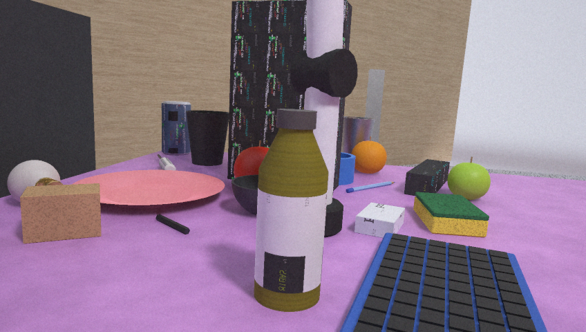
Comparing how far the plate at (153,187) and the cup at (207,136) are from the camera, the farther is the cup.
Comparing how far the box at (379,220) and the surface at (50,283) are from the camera, the farther is the box at (379,220).
Comparing how far the surface at (57,46) and the surface at (314,270) are from the camera, the farther is the surface at (57,46).
Comparing how far the surface at (327,268) and the surface at (53,308) are from the camera, the farther is the surface at (327,268).
Comparing how far the surface at (373,297) and the surface at (409,168) are from the camera, the farther is the surface at (409,168).
distance from the box at (379,220) to the plate at (153,187) is roughly 353 mm
From the cup at (207,136) to the surface at (57,46) it is 434 mm.
Between the surface at (53,308) and the surface at (327,268), the distance is 226 mm.
